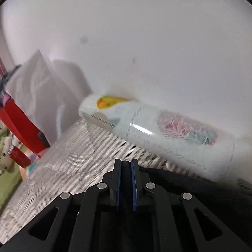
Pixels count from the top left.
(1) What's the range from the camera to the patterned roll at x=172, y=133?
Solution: 0.108 m
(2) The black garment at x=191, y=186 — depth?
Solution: 0.082 m
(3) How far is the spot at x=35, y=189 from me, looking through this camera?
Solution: 0.120 m
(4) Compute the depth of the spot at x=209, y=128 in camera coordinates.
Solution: 0.099 m
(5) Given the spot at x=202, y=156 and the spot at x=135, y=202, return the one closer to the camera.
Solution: The spot at x=135, y=202
